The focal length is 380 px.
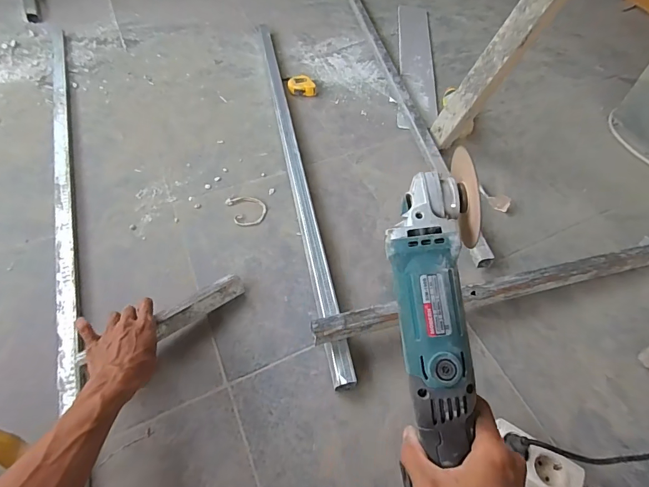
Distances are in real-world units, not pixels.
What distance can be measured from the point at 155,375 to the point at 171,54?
96.7 cm

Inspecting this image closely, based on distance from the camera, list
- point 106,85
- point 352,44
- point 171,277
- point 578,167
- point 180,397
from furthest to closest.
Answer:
point 352,44, point 106,85, point 578,167, point 171,277, point 180,397

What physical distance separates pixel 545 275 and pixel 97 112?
3.573ft

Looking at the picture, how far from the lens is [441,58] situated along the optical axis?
1216 mm

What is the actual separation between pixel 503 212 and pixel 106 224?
81.7cm

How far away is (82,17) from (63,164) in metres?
0.75

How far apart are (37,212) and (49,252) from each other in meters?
0.11

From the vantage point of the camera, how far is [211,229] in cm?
78.1

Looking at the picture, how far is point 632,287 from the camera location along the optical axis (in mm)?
724

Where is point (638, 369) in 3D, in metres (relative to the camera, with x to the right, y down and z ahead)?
(0.524, 0.209, 0.619)

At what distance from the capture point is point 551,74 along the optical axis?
1.19 m

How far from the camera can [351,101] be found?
1.04m

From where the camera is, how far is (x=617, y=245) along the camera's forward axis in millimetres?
786

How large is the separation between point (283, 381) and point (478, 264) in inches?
16.06

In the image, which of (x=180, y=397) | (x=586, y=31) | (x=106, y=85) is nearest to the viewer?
(x=180, y=397)

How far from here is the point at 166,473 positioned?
21.05 inches

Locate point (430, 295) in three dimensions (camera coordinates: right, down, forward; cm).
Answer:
(9.2, 4.4, 32.7)

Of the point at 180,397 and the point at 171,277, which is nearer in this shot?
the point at 180,397

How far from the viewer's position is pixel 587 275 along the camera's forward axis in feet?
2.28

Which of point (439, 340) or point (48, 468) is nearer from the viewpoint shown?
point (439, 340)

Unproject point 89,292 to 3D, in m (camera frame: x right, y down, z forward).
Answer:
(-0.396, 0.082, 0.682)

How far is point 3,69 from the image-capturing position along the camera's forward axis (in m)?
1.07

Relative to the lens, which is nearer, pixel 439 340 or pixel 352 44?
pixel 439 340
